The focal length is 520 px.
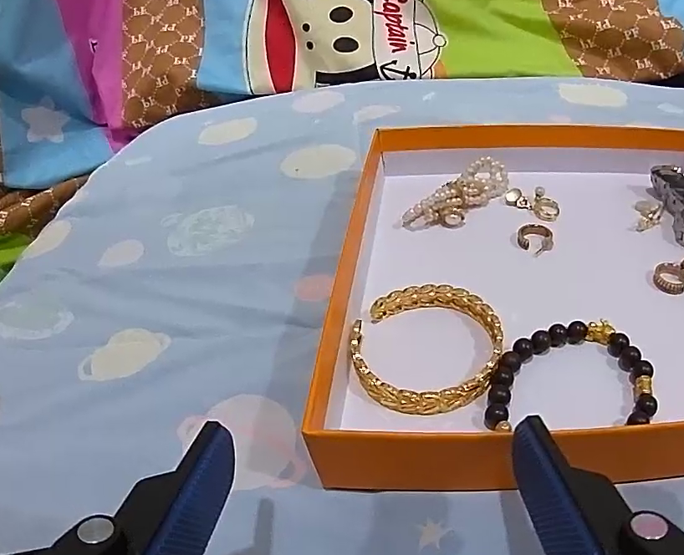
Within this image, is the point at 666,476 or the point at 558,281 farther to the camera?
the point at 558,281

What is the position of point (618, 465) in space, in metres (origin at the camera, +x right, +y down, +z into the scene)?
(0.080, 0.055, 0.127)

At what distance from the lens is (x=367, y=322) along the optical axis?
208 millimetres

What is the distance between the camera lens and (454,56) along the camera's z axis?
1.650 ft

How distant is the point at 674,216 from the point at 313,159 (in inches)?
8.95

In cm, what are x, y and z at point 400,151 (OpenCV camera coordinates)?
(3.4, -7.4, 29.5)

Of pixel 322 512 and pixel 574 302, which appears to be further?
pixel 574 302

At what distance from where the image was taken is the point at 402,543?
13.4 centimetres

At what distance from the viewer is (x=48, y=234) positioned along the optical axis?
323mm

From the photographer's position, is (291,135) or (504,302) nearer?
(504,302)

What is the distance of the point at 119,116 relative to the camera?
55.5 centimetres

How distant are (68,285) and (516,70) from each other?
460mm

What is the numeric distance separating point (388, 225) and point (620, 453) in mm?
165

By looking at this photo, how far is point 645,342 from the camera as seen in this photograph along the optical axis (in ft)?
0.569

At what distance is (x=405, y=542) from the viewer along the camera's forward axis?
0.441 feet

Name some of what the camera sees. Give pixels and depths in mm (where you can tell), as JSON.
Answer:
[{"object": "orange tray", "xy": [454, 458], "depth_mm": 133}, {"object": "gold bangle", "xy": [426, 351]}, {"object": "dark bead bracelet", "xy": [571, 370]}, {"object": "grey watch", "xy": [680, 203], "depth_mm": 227}]

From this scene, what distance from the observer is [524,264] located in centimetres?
22.2

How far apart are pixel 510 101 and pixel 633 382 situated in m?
0.288
